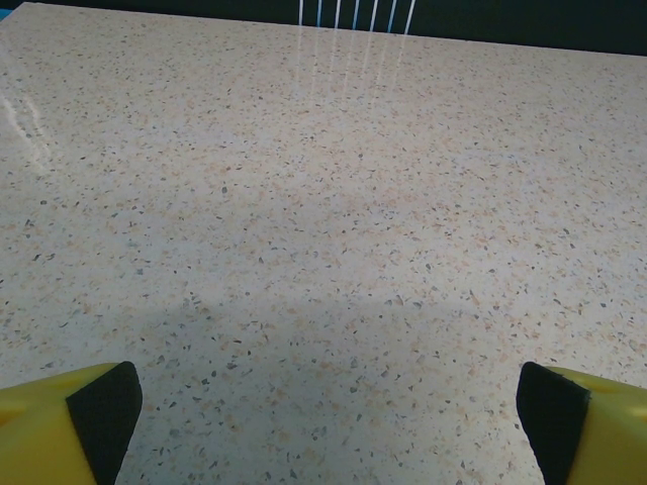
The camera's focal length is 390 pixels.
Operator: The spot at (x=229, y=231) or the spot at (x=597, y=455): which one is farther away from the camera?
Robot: spot at (x=229, y=231)
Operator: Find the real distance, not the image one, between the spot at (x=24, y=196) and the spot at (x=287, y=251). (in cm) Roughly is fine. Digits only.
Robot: 15
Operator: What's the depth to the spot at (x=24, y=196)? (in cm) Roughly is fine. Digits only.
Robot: 22
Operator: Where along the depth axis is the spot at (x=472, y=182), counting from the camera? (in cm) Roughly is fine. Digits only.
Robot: 26
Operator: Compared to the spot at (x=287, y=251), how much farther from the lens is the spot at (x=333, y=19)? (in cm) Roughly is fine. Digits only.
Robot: 19
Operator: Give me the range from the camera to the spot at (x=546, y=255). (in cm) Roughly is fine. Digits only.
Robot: 23
